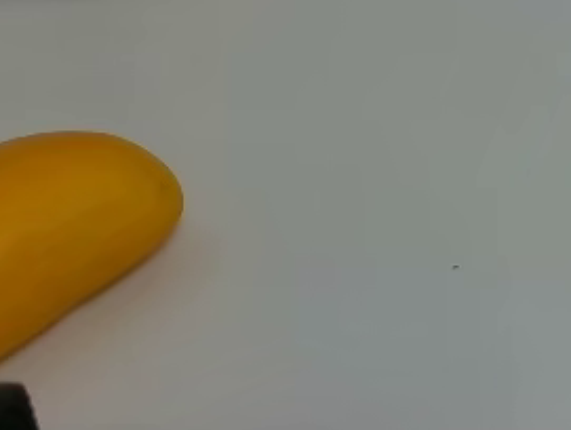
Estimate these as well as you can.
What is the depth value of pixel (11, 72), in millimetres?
I'd say 487 millimetres.
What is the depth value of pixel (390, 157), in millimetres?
I'd say 430 millimetres.
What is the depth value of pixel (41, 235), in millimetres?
I'd say 386 millimetres.
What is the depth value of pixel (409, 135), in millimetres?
I'd say 433 millimetres.
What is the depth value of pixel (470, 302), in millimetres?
I'd say 392 millimetres.
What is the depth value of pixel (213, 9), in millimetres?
I'd say 487 millimetres.
